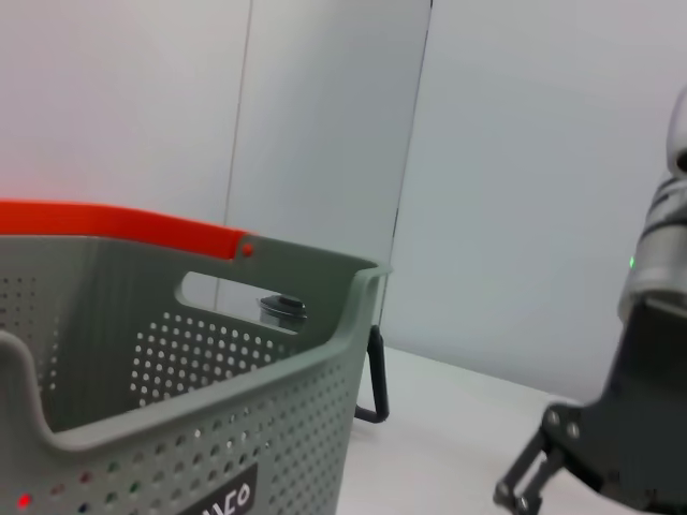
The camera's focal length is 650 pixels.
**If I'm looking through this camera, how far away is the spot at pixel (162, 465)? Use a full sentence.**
Seen from the camera, the spot at pixel (162, 465) lies at a depth of 9.0 inches.

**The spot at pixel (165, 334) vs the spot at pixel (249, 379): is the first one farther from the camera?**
Yep.

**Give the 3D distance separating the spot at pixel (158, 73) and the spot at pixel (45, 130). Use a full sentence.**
The spot at pixel (158, 73) and the spot at pixel (45, 130) sit about 4.5 inches from each other.

